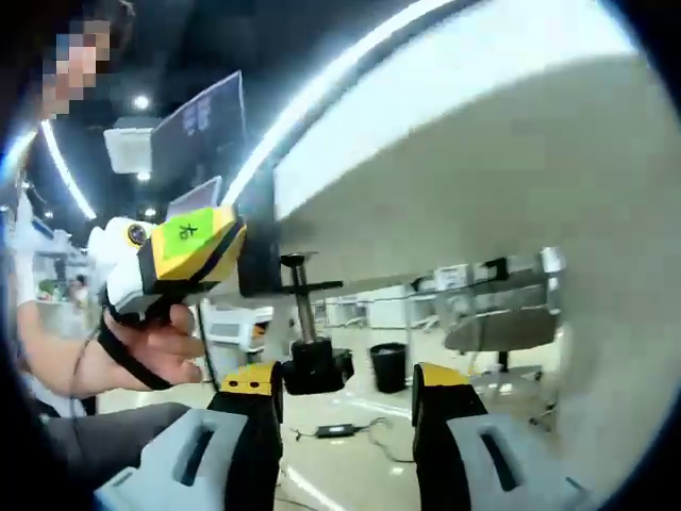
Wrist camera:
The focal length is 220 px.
Relative to the camera, the spot at (x=221, y=121) sits at a depth of 651 mm.
In terms of distance to the camera, between the spot at (x=365, y=427) and the spot at (x=242, y=341) the larger belongs to the spot at (x=242, y=341).
Weighing the spot at (x=177, y=211) against the spot at (x=269, y=343) for camera distance, the nearer is the spot at (x=269, y=343).
Between the spot at (x=445, y=300) and the spot at (x=238, y=119), the nearer to the camera turns out to be the spot at (x=238, y=119).
The actual distance between the spot at (x=238, y=119) and the spot at (x=445, y=300) is close to 1067 mm.
